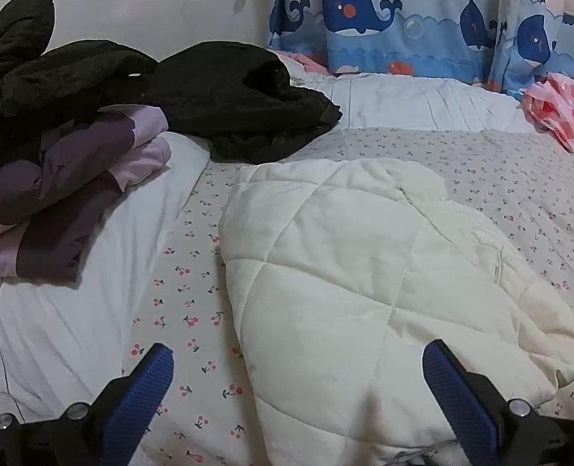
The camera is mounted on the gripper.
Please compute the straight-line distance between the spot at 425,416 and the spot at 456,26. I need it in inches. 49.6in
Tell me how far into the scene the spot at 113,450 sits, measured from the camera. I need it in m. 0.057m
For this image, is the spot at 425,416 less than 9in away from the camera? yes
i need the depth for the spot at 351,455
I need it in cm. 12.6cm
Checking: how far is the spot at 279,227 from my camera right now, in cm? 23.9cm
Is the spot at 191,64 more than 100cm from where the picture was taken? no
